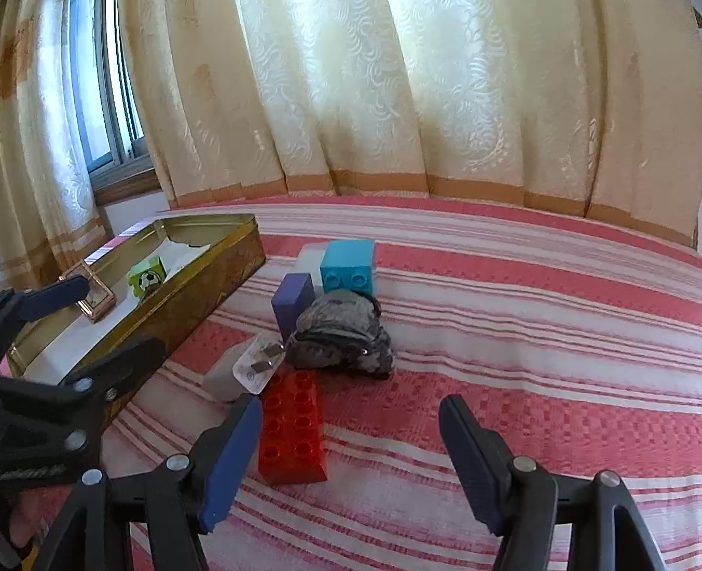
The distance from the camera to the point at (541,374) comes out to 0.176 m.
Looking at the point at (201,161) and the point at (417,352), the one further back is the point at (201,161).
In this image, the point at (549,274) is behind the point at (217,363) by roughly 0.090 m.
